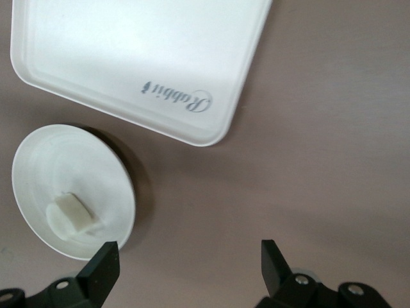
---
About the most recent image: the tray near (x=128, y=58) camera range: 30 cm
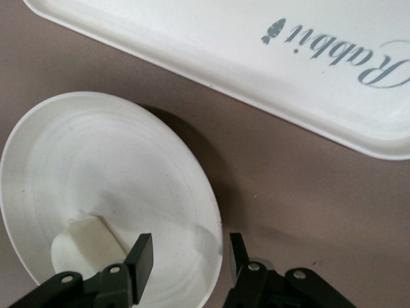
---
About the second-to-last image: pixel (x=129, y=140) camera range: 33 cm
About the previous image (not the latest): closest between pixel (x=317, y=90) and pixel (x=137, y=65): Pixel (x=317, y=90)
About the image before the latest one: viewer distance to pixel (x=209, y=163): 31 cm
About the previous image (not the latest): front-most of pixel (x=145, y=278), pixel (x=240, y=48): Pixel (x=240, y=48)
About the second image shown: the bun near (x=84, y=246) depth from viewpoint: 19 cm
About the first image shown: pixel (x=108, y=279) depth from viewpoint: 13 cm
